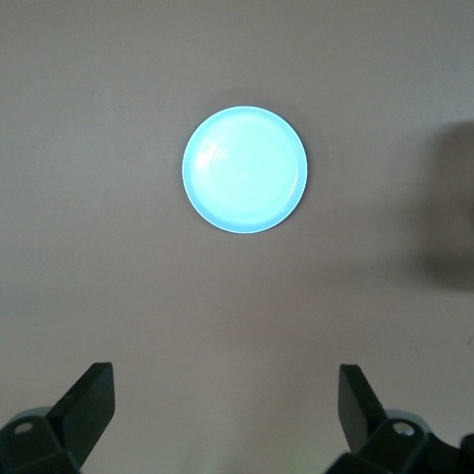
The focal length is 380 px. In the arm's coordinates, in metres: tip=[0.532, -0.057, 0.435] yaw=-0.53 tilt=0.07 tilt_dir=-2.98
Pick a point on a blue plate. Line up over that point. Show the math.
Blue plate: at (245, 171)
Where the gripper would land: (259, 243)
Offset right in the picture ~ -0.018 m
Offset up in the picture ~ 0.112 m
Picture right, in the arm's axes = (cos(yaw), sin(yaw)) = (cos(-0.53), sin(-0.53)) = (0.863, -0.506)
Picture up, in the arm's axes = (-sin(yaw), cos(yaw)) = (0.506, 0.863)
Move = offset right * picture right + offset up * picture up = -0.018 * (0.863, -0.506) + 0.112 * (0.506, 0.863) = (0.041, 0.106) m
Target = tip + move = (0.532, -0.057) + (0.041, 0.106) = (0.573, 0.049) m
Length of the move = sqrt(0.041**2 + 0.106**2) = 0.114 m
Lined up before the move (within 0.02 m)? 0.114 >= 0.02, so no
